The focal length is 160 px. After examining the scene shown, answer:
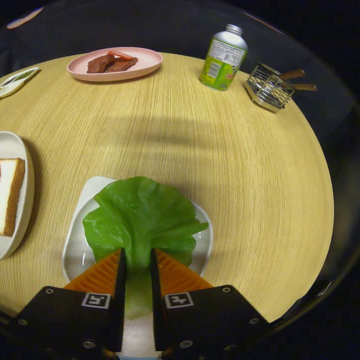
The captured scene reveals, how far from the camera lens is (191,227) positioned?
148mm

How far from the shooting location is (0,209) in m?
0.096

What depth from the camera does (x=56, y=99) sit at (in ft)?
0.648

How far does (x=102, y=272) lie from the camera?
8.8cm

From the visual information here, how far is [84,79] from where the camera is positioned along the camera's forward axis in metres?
0.201

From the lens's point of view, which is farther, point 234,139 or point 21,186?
point 234,139

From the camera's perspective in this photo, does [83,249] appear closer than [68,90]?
Yes

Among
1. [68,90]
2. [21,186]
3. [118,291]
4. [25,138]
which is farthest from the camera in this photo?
[68,90]

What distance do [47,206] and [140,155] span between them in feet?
0.428

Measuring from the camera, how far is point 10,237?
0.098m

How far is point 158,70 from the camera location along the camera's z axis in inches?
10.52

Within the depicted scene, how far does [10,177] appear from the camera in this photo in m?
0.113

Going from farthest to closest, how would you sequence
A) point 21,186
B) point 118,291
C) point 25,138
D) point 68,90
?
point 68,90 > point 25,138 > point 21,186 > point 118,291

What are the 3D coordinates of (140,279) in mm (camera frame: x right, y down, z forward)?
(-27, 97, 112)

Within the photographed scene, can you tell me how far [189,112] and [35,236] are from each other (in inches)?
11.08

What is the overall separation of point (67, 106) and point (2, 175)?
0.164 metres

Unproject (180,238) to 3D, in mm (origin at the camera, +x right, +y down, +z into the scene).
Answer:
(2, 62, 144)

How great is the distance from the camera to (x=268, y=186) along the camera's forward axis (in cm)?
21.2

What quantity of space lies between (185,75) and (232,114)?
14.0cm

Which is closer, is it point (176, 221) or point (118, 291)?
point (118, 291)

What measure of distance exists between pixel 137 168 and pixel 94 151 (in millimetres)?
60

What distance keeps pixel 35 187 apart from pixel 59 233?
0.074 meters

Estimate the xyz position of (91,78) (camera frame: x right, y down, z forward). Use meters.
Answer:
(-0.134, -0.206, 0.198)
